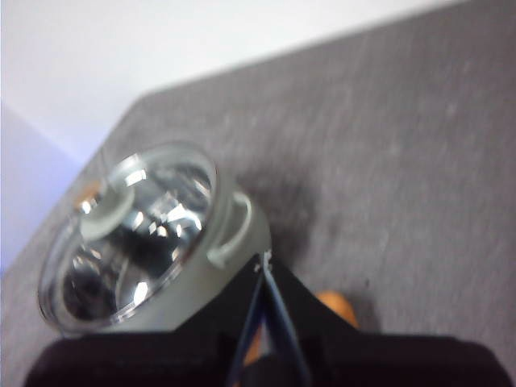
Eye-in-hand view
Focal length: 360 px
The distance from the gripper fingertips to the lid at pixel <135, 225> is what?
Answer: The gap from the gripper tips to the lid at pixel <135, 225> is around 397 millimeters.
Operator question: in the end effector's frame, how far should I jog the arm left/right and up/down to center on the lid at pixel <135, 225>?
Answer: The in-plane displacement from the gripper axis to the lid at pixel <135, 225> amounts to 173 millimeters to the left and 146 millimeters down.
